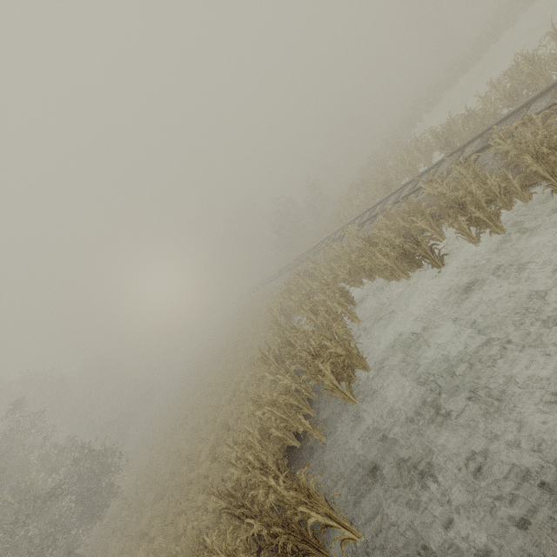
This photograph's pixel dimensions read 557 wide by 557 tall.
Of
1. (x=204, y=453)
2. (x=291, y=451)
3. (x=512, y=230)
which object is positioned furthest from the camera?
(x=204, y=453)

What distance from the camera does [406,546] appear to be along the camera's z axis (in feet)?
15.0

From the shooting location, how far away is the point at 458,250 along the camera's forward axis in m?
9.10

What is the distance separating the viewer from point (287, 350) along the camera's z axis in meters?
11.1

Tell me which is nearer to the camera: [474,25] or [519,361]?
[519,361]

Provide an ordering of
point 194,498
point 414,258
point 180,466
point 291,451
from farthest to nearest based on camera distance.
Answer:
point 180,466, point 194,498, point 414,258, point 291,451

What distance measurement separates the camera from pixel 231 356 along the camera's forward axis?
26109mm

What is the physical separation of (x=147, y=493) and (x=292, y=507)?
15437 mm

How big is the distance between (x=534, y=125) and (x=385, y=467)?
9.56 meters

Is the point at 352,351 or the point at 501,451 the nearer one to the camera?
the point at 501,451

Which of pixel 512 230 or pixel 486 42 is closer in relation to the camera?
pixel 512 230

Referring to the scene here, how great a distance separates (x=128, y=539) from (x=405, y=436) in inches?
670

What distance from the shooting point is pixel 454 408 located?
18.1ft

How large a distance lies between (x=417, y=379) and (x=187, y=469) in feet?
42.4

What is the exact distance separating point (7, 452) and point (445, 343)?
985 inches

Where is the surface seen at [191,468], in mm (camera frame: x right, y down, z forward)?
(-4380, 9618, 14086)

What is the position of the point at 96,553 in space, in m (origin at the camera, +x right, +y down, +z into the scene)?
(-11.22, 16.95, 17.14)

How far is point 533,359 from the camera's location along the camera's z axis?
4984 millimetres

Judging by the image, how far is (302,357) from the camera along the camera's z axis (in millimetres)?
10305

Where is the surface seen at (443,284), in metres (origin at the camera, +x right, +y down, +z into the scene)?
(5.03, 0.17, 8.49)
